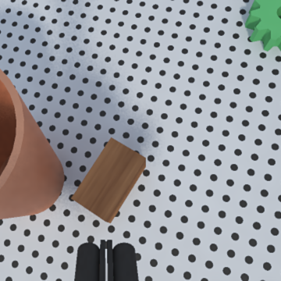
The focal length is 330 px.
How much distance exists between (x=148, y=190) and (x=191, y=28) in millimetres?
127

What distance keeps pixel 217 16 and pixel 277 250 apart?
0.553ft

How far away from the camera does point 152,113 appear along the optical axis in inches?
9.38

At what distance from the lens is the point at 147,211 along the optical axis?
0.22m

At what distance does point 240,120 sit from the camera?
0.24m

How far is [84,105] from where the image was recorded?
0.24 m

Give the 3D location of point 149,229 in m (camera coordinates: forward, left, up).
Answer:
(0.216, -0.006, -0.058)

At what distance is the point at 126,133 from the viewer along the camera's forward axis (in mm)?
234

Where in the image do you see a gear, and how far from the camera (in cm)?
[279,28], 23.8 cm

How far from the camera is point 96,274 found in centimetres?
11.6

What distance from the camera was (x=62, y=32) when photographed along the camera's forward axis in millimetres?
258

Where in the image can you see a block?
(110, 180)

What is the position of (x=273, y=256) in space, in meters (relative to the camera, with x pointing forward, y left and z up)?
(0.212, -0.080, -0.071)

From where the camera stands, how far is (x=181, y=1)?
26.3cm

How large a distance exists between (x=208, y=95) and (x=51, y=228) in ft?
0.47

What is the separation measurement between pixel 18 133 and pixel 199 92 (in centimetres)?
15.4
